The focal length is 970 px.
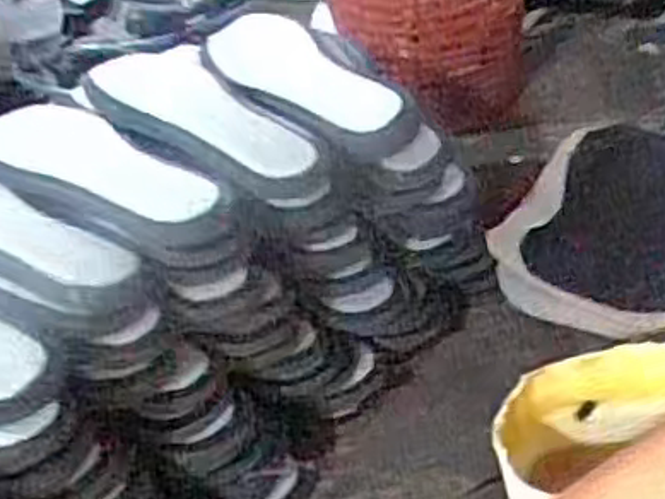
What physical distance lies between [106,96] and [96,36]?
2.236 ft

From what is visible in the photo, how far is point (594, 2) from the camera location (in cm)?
115.2

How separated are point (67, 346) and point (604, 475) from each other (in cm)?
30.5

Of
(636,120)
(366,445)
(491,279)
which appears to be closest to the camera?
(366,445)

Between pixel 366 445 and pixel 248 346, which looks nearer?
pixel 248 346

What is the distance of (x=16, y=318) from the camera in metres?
0.560

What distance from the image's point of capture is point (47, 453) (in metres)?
0.537

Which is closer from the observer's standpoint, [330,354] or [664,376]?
[664,376]

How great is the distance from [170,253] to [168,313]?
0.116 feet

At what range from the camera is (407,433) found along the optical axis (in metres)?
0.729

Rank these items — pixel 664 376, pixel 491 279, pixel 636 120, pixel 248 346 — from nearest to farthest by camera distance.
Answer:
pixel 664 376, pixel 248 346, pixel 491 279, pixel 636 120

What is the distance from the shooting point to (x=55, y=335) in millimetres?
547

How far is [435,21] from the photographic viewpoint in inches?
37.19

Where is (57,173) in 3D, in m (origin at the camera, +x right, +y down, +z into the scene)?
(-0.174, -0.049, 0.663)

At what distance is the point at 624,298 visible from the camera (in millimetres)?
788

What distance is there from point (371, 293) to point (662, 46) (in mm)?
548

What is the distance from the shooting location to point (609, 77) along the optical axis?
1.037 m

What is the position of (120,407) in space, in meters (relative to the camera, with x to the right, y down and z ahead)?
(-0.118, 0.090, 0.577)

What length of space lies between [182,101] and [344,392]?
0.238 m

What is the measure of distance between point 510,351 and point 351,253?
17.9 centimetres

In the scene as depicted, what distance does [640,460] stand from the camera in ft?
1.230

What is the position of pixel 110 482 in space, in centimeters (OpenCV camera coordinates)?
(-12.4, 13.3, 57.5)
